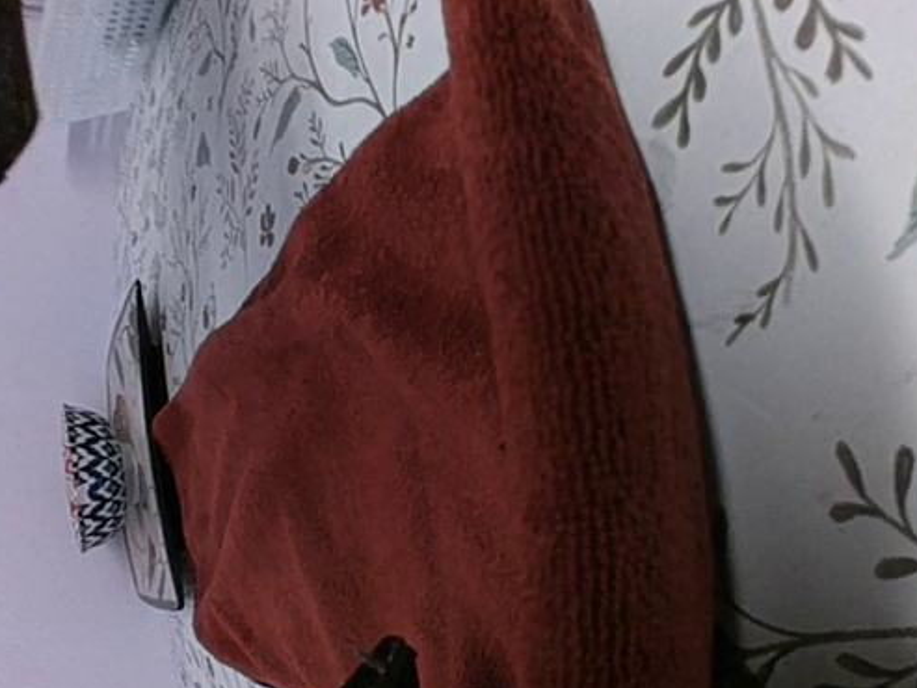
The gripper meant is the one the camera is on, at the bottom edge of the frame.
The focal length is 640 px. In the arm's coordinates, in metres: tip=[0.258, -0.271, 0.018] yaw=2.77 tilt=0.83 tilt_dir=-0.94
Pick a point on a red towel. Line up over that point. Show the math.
Red towel: pixel (434, 439)
Spot straight below the gripper: (620, 629)
Gap right in the image ≈ -0.041 m
Gap up in the image ≈ 0.032 m
Image right, in the arm's axes = (cos(yaw), sin(yaw)) = (cos(2.77), sin(2.77)) = (-0.932, 0.363)
Image up, in the arm's axes = (-sin(yaw), cos(yaw)) = (-0.363, -0.932)
Move = gap right × image right + gap up × image up = -0.041 × (-0.932, 0.363) + 0.032 × (-0.363, -0.932) = (0.027, -0.045) m
New position = tip + move = (0.258, -0.271) + (0.027, -0.045) = (0.285, -0.316) m
Length of the move = √(0.027² + (-0.045)²) = 0.052 m
Lined up to begin with (within 0.02 m)? 0.052 ≥ 0.02, so no
